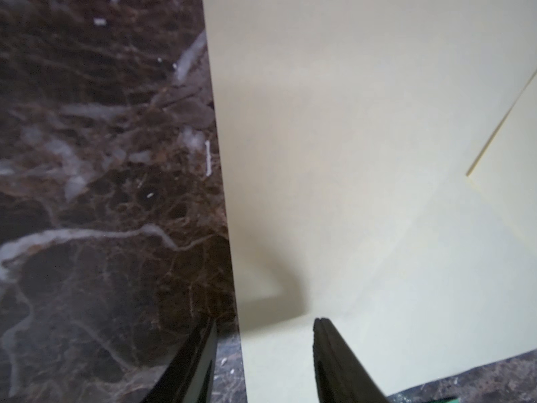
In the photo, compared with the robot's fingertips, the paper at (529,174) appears higher.
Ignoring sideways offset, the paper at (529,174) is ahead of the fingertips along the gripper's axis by 2 in.
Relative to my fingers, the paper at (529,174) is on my right.
